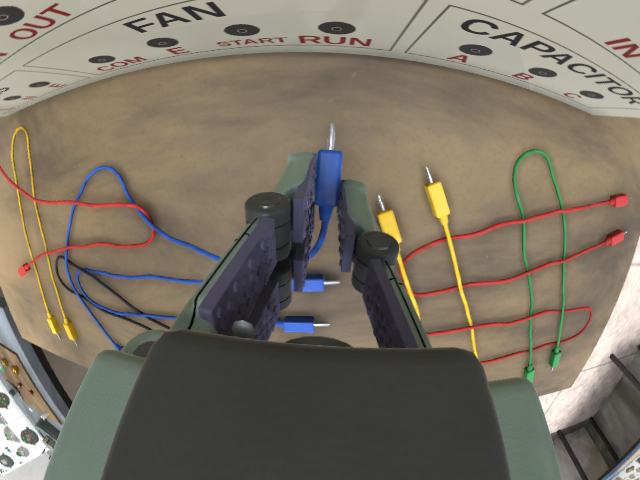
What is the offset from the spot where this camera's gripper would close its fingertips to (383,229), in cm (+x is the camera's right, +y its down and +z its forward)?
(4.6, 0.5, 8.7)

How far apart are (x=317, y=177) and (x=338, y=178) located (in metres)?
0.01

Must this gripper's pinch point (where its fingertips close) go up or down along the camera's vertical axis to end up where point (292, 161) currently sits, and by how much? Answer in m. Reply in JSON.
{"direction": "up", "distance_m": 0.021}

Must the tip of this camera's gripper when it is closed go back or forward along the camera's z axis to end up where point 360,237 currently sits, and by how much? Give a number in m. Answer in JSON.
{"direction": "back", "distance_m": 0.032}

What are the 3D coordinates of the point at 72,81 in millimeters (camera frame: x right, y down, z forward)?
(-221, -142, 165)

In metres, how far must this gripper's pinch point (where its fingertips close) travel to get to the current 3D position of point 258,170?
0.11

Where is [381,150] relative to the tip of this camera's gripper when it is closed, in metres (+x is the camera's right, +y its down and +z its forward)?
(0.044, -0.055, 0.078)

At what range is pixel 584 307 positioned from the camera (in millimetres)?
252

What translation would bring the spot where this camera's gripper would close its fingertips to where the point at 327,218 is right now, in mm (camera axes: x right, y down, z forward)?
(1, 2, 14)

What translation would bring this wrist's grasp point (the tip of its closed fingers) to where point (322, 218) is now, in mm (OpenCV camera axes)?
(-1, 2, 15)

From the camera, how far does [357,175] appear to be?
21.8 centimetres

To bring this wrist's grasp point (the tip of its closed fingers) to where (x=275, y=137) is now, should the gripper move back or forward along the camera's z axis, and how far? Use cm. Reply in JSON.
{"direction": "forward", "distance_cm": 7.8}

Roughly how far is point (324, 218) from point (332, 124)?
0.05 metres

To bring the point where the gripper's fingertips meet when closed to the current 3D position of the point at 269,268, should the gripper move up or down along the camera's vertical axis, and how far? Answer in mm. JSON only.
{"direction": "down", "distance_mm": 22}

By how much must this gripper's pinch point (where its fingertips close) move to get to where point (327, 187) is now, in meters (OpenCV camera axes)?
(0.001, -0.012, 0.006)

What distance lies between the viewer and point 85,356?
31.5 centimetres

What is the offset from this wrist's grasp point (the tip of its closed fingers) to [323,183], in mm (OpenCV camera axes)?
(-1, -14, 5)

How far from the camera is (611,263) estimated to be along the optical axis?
233 millimetres

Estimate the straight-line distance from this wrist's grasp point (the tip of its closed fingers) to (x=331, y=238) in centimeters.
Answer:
10.5

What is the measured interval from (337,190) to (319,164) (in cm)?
1.5
